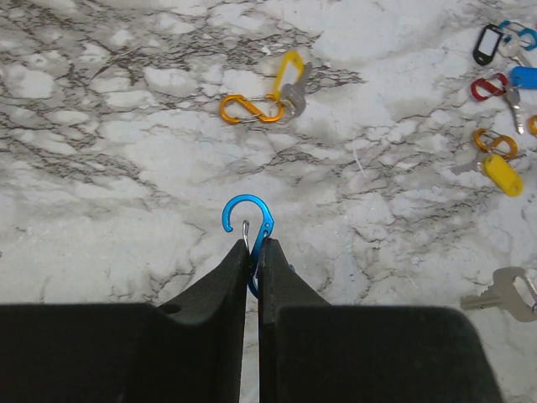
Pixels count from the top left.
What does the orange carabiner at (245,101) measure lengthwise? No need to be exact.
=> About 5 cm.
How long would a straight line from the orange carabiner at (245,101) to the orange clip at (487,149) be? No need to be exact.
=> About 23 cm.
